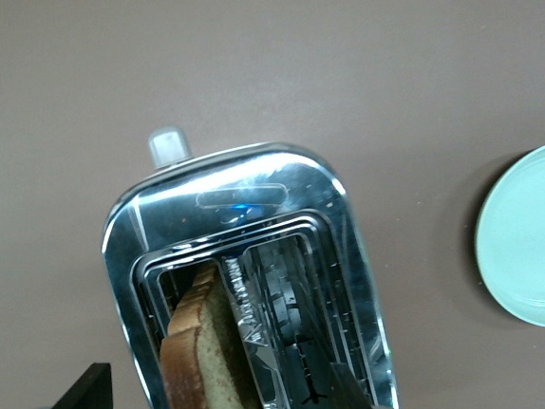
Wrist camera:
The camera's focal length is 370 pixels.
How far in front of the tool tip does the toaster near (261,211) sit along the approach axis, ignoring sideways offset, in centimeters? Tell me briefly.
Approximately 4.7 cm.
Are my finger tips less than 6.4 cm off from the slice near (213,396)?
yes
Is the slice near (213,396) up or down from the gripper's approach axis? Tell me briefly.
You'd move down.
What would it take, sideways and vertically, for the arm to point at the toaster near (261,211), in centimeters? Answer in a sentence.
Move 2.0 cm to the right and 7.0 cm up to align with the toaster near (261,211).
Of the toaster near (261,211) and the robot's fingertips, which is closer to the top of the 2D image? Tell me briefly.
The toaster near (261,211) is nearer the top of the 2D image than the robot's fingertips.
